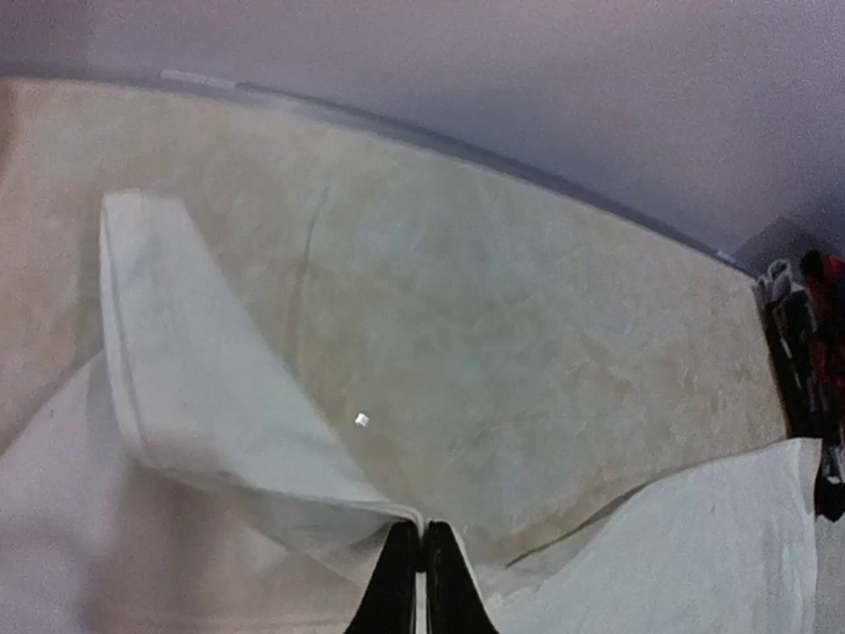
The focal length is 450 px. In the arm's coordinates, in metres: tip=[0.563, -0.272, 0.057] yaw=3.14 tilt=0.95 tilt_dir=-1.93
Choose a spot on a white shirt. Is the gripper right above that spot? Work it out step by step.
White shirt: at (200, 383)
Where the gripper would land: (420, 542)
Error right in the image ≈ -0.054 m
Error up in the image ≈ 0.042 m
Image right, in the arm's axes = (cos(yaw), sin(yaw)) = (cos(3.14), sin(3.14)) = (-1.000, 0.002)
Image up, in the arm's axes = (-sin(yaw), cos(yaw)) = (-0.002, -1.000)
Move = error right · image right + error up · image up = -0.054 · (-1.000, 0.002) + 0.042 · (-0.002, -1.000) = (0.054, -0.042) m
New position = tip + move = (0.563, -0.272) + (0.054, -0.042) = (0.617, -0.314) m
Length of the move = √(0.054² + (-0.042)²) = 0.068 m
Lined up (within 0.02 m)? 0.068 ≥ 0.02, so no
